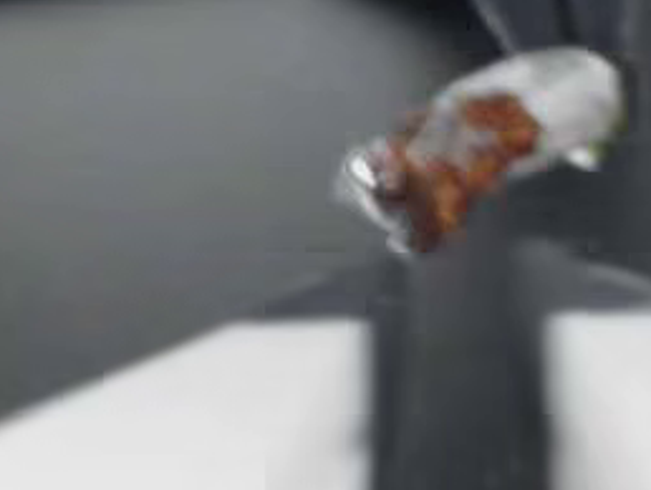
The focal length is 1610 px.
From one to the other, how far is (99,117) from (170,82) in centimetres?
2.8

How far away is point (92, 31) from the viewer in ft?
2.01

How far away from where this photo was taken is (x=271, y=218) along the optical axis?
50.7cm

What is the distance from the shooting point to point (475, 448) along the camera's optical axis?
1.374ft

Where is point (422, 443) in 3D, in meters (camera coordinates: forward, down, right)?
(0.423, 0.052, 0.025)

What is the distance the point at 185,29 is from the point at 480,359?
21.5cm

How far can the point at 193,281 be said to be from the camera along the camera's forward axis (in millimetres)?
492

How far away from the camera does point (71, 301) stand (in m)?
0.49

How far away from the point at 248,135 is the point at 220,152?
1.2 centimetres

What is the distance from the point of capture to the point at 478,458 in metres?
0.42

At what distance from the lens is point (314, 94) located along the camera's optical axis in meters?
0.55

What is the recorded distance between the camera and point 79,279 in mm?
503

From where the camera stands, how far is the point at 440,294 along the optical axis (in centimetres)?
46.6

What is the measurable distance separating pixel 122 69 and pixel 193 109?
4.2cm

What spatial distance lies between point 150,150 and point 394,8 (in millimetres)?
106

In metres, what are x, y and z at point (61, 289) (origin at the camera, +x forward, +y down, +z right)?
(0.501, 0.013, -0.080)

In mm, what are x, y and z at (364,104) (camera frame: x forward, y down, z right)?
(543, -47, 13)

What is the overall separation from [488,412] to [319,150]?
135mm
